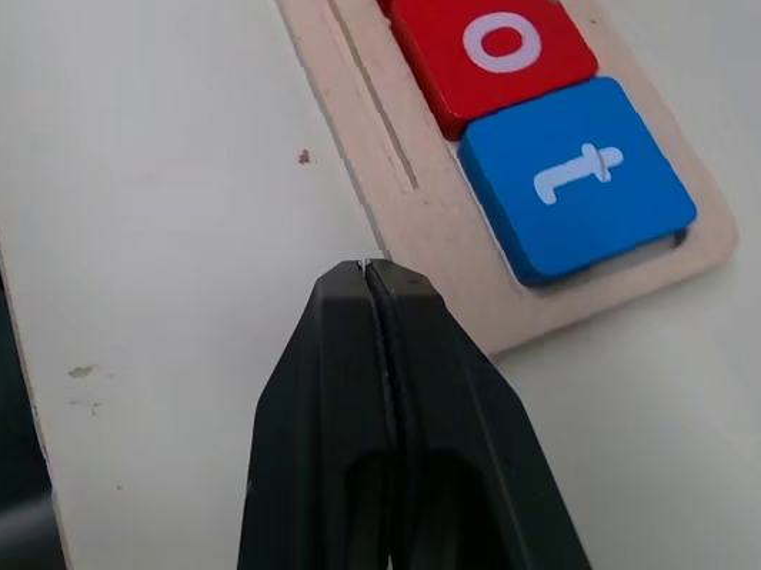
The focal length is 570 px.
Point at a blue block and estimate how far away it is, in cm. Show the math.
Position in the image: (574, 183)
Edge pixels: (487, 212), (655, 145)
Apparent size = sqrt((655 - 487)**2 + (212 - 145)**2) = 181 px
True size ~ 3.3 cm
Depth = focal length * true size / apparent size = 570 * 3.3 / 181 = 10.4 cm
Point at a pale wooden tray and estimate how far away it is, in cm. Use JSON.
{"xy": [416, 190], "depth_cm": 10.8}
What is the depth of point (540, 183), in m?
0.100
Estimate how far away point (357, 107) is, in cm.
11.5
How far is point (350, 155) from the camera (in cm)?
11.3
